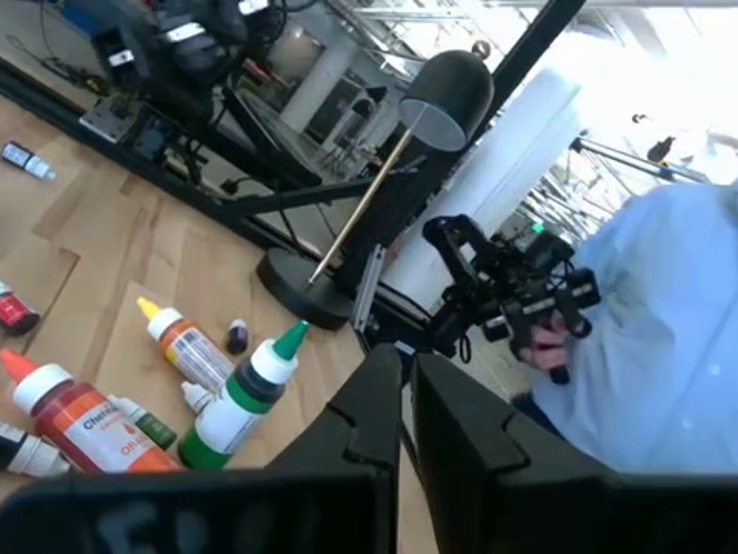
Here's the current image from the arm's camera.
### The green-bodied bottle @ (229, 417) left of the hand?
Yes.

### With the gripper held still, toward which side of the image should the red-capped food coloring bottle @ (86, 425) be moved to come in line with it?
Right.

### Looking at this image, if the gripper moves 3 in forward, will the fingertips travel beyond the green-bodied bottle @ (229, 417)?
No.

